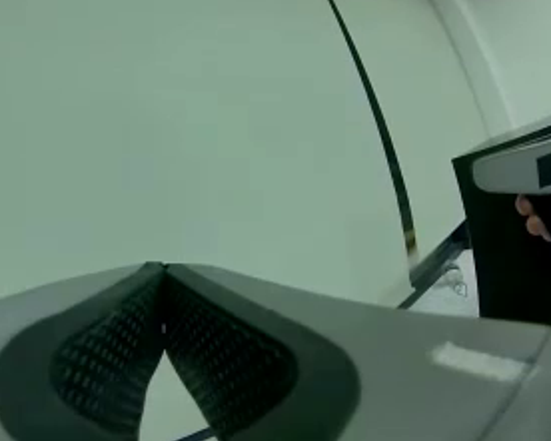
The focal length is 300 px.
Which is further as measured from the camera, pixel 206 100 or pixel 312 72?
pixel 312 72

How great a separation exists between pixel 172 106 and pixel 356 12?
122.8cm

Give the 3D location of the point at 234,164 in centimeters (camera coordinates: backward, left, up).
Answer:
(-83.6, 10.8, 15.1)

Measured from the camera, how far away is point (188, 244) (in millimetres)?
743

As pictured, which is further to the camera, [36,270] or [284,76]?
[284,76]

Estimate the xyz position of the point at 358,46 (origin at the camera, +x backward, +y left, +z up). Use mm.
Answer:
(-1322, -439, 769)

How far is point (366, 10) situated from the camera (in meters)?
1.451

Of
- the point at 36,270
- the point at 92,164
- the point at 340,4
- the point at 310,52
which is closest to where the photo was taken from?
the point at 36,270

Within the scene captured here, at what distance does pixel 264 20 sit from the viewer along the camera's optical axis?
3.148 ft

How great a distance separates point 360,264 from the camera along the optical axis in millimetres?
1178

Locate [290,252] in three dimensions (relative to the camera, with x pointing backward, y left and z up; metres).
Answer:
(-0.958, -0.044, -0.094)

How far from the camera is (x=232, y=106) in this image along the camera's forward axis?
2.756 ft

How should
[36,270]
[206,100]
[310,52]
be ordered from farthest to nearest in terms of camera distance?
[310,52] → [206,100] → [36,270]

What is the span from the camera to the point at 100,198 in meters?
0.598

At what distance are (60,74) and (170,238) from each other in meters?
0.487

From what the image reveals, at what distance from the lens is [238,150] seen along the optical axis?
84.6cm

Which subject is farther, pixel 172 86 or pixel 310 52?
pixel 310 52

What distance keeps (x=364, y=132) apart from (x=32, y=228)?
3.959ft

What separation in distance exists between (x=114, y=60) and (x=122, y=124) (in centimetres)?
18.2

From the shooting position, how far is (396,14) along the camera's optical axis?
1697 millimetres

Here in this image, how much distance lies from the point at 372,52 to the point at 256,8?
27.79 inches

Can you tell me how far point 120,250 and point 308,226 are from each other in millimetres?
581

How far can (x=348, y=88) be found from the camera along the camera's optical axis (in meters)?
1.227
